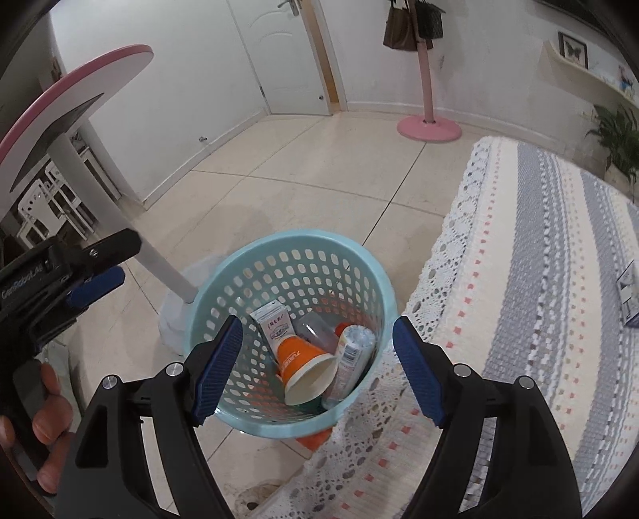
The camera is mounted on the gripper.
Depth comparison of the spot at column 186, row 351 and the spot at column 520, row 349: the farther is the spot at column 186, row 351.
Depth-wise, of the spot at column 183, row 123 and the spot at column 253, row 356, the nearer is the spot at column 253, row 356.
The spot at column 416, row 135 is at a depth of 107.4 cm.
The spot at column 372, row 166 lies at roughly 100.7 cm from the camera.
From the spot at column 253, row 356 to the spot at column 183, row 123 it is 181.7 cm.
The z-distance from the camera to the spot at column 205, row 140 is 163.0 cm.
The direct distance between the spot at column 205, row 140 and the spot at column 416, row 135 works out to 153.9 cm.
